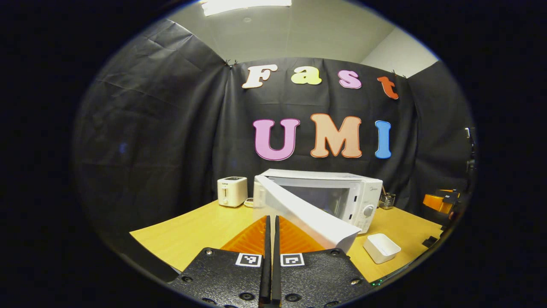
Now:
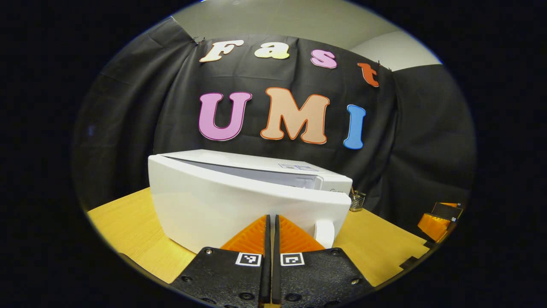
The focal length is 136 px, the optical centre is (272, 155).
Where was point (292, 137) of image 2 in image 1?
[335, 154]
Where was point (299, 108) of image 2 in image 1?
[338, 130]
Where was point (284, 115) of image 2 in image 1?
[327, 137]
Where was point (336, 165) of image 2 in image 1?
[371, 173]
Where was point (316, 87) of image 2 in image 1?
[349, 109]
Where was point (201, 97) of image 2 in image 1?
[254, 123]
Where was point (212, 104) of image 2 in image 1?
[265, 130]
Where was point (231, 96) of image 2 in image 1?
[282, 122]
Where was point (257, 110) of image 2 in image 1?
[305, 133]
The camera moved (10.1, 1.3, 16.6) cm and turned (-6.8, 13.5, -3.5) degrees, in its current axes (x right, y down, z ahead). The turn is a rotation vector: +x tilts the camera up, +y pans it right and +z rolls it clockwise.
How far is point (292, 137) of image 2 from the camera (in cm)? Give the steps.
Match in image 1: (335, 154)
Lens distortion: small
With the camera's turn undone = (335, 154) rotated by (6.8, -13.5, 3.5) degrees = (300, 141)
Disparity in x = 300 − 292 = 8 px, too small to triangulate
Estimated depth ≈ 64.4 cm
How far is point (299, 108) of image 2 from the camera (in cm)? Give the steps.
Match in image 1: (338, 130)
Lens distortion: too large to triangulate
Estimated depth ≈ 64.6 cm
